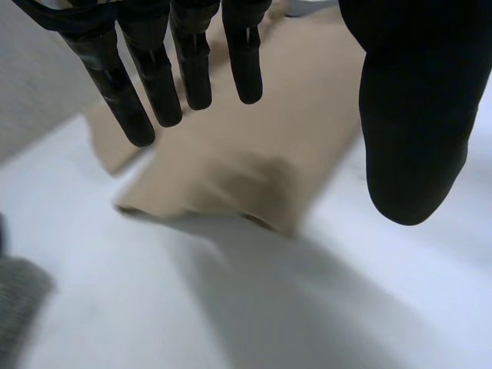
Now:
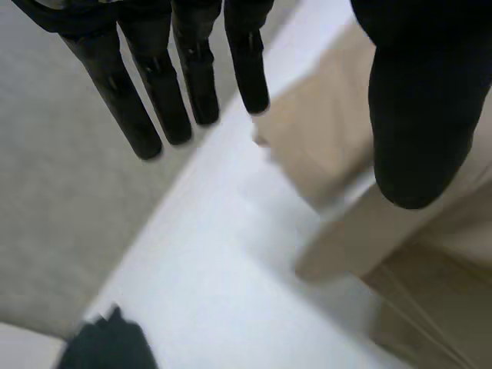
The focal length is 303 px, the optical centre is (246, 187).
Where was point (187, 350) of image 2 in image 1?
[29, 219]
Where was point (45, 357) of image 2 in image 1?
out of view
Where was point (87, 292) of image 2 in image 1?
out of view
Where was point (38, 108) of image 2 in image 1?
out of view
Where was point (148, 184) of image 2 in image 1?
[44, 85]
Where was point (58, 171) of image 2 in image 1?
out of view
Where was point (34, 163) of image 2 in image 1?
out of view
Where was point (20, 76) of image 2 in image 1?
out of view
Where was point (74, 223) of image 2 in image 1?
out of view
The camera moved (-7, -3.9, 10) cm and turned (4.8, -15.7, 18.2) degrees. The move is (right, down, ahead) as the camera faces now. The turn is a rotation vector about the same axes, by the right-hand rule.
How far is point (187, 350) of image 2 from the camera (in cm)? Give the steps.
Match in image 1: (29, 219)
Lens distortion: small
With the camera's turn undone = (29, 219) rotated by (-4.8, 15.7, -18.2) degrees = (154, 286)
Parallax in y = 286 - 350 = -64 px
Pixels from centre = 286 - 187 = 99 px
Depth = (focal length * move down - pixels from centre * move ahead) / parallax = (303 * (-3.9) - 99 * 10) / (-64) = (-1181.7 - 990) / (-64) = -2171.7 / (-64) = 33.9 cm
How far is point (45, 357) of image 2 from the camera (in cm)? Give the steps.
Match in image 1: out of view, so can't triangulate
Depth ~ 56.4 cm
